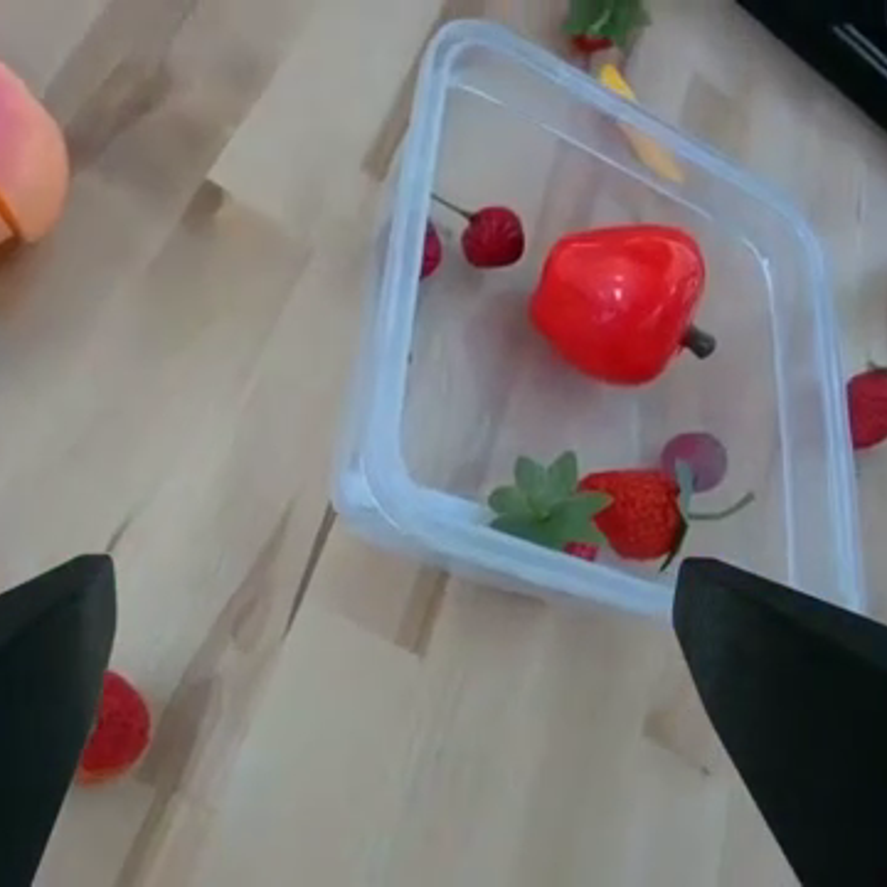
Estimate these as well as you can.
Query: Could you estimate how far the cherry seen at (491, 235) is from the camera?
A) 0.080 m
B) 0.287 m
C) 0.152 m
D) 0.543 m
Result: B
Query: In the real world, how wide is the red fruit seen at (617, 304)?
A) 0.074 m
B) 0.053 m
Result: B
